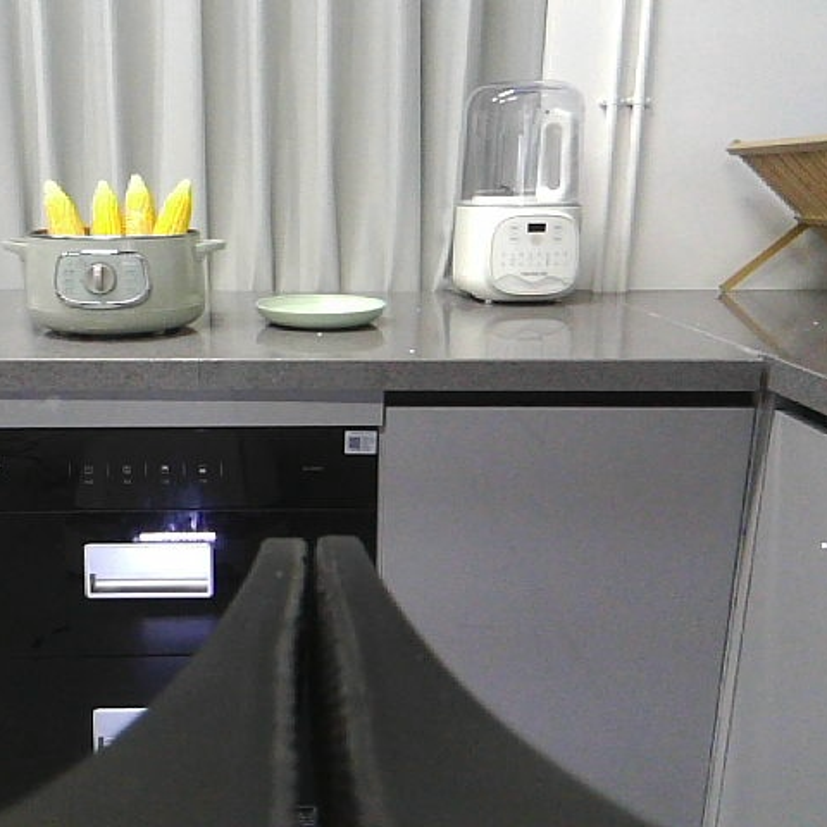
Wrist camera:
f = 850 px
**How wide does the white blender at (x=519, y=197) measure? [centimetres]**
19.4 cm

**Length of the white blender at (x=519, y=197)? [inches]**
13.9 in

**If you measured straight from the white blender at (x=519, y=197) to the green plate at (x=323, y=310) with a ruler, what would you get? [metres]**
0.400 m

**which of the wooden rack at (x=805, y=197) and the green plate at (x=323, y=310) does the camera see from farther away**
the wooden rack

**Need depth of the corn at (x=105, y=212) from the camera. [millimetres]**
1244 mm

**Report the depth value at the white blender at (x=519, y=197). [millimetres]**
1392 mm

